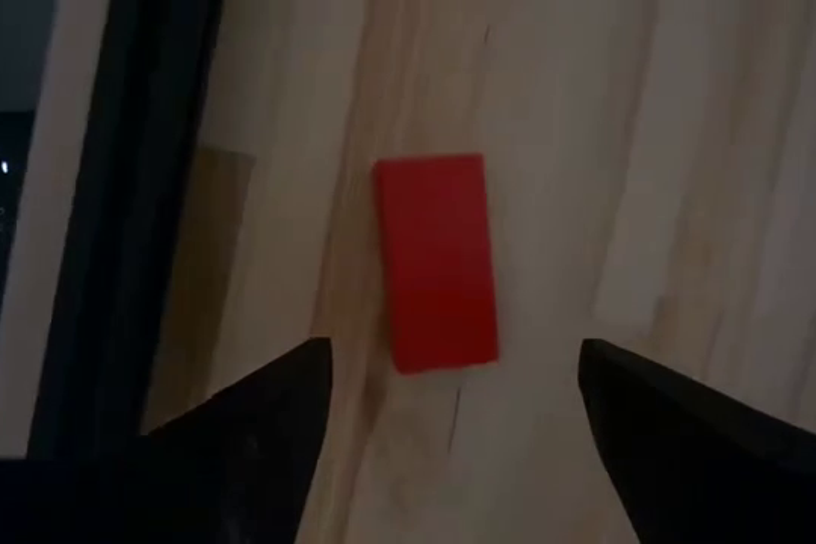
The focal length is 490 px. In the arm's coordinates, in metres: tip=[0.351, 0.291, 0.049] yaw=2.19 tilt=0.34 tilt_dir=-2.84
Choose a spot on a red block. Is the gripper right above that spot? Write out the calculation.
Red block: pixel (437, 260)
Going straight down, the gripper lands at: (443, 342)
Offset right in the picture: about -0.002 m
Offset up in the picture: about 0.023 m
Picture right, in the arm's axes = (cos(yaw), sin(yaw)) = (cos(2.19), sin(2.19)) = (-0.580, 0.814)
Picture up, in the arm's axes = (-sin(yaw), cos(yaw)) = (-0.814, -0.580)
Move = offset right * picture right + offset up * picture up = -0.002 * (-0.580, 0.814) + 0.023 * (-0.814, -0.580) = (-0.018, -0.015) m
New position = tip + move = (0.351, 0.291) + (-0.018, -0.015) = (0.333, 0.276) m
Length of the move = sqrt((-0.018)^2 + (-0.015)^2) = 0.023 m
Lined up (within 0.02 m)? 0.023 >= 0.02, so no
